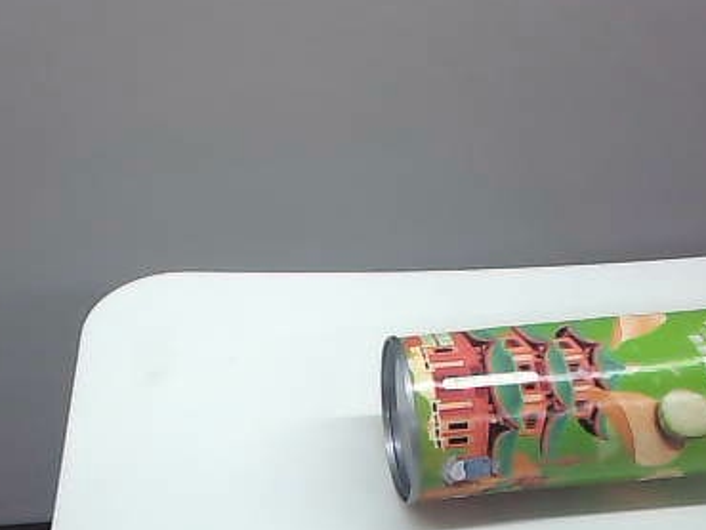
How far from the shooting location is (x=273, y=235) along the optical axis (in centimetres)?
87.8

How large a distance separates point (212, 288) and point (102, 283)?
18.16 inches

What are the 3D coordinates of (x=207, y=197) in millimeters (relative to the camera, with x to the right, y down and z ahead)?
(-142, -66, 839)

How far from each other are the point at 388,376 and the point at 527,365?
0.187 feet

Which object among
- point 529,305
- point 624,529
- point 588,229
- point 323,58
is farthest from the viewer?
point 588,229

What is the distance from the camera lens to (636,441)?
326 mm

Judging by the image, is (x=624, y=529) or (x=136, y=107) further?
(x=136, y=107)

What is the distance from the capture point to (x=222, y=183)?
32.75 inches

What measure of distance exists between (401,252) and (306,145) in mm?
164

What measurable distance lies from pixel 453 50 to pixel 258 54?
171 millimetres

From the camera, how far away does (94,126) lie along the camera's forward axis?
77.9 cm

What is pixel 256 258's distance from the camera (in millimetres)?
892

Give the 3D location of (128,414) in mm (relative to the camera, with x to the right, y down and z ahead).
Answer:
(-103, 69, 387)

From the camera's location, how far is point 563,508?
35.0cm

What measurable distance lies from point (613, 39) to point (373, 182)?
24.5cm

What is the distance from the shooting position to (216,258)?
886 millimetres

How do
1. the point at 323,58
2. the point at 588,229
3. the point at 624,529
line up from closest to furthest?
1. the point at 624,529
2. the point at 323,58
3. the point at 588,229

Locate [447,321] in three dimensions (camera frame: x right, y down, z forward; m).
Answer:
(0.048, 0.029, 0.447)

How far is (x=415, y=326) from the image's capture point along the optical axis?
17.41 inches

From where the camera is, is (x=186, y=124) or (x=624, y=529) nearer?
(x=624, y=529)

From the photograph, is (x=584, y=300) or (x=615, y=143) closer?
(x=584, y=300)

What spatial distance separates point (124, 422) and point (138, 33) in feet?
1.467

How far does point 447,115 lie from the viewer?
2.682 feet
